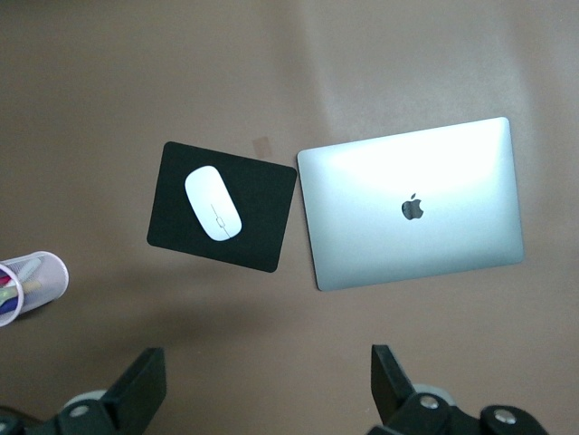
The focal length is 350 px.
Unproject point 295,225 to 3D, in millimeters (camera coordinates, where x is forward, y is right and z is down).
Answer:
(525, 5, 6)

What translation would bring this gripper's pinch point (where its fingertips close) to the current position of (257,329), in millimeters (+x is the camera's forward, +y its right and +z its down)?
(378, -44, 105)

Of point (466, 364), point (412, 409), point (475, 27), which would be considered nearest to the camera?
point (412, 409)

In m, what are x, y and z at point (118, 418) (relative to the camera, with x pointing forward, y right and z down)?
(0.111, -0.056, 0.063)

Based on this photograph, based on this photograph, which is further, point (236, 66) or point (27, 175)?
point (27, 175)

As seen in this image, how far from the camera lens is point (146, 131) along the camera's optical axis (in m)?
0.528

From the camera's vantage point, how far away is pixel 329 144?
513 millimetres

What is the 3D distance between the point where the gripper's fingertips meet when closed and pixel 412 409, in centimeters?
7.8

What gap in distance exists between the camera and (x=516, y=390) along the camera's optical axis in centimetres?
52.5

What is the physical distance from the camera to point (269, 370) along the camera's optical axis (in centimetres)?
54.6

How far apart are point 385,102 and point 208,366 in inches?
19.03

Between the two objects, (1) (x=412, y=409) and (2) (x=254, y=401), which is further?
(2) (x=254, y=401)

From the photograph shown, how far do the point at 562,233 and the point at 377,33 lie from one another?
0.392 m

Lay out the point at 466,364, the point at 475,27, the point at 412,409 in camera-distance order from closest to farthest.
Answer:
the point at 412,409
the point at 475,27
the point at 466,364

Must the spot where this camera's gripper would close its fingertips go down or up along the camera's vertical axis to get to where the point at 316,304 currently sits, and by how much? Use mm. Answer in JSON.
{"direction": "down", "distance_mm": 63}

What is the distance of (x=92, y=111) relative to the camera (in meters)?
0.530

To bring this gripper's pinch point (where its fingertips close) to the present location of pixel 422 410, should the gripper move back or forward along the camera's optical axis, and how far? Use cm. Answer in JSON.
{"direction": "back", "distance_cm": 6.4}

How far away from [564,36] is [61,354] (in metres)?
0.891

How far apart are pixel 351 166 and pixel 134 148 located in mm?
328

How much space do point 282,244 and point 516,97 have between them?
0.394 meters

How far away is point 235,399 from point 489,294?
0.422 meters

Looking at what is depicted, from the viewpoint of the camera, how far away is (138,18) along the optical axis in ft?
1.689

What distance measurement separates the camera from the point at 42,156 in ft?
1.775

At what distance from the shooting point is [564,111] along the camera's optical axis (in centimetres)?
48.9

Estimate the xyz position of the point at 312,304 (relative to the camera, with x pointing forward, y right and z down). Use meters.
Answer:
(0.534, 0.031, 0.125)

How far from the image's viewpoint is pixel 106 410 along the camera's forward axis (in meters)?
0.107

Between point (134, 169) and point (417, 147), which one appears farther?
point (134, 169)
